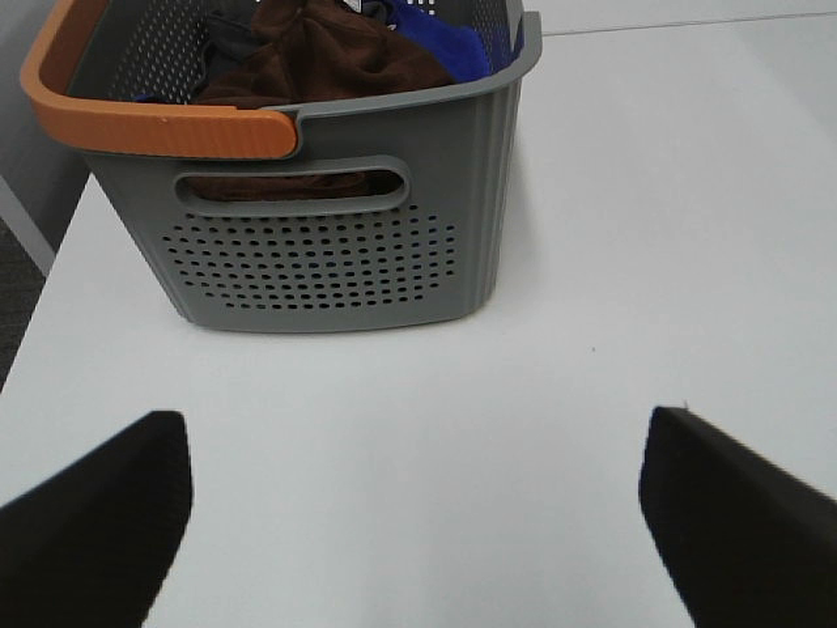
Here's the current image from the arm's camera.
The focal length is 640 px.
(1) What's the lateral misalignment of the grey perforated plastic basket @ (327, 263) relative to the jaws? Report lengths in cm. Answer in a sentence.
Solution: The lateral move that lines the hand up with the grey perforated plastic basket @ (327, 263) is 4.9cm left.
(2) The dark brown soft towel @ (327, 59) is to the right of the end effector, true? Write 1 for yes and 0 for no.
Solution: 0
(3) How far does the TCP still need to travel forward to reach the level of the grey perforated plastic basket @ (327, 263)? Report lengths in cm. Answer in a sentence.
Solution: Depth-wise, along the approach, the grey perforated plastic basket @ (327, 263) lies in front of the fingers by 26.2cm.
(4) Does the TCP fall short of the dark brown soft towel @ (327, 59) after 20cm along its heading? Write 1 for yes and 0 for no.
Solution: 1
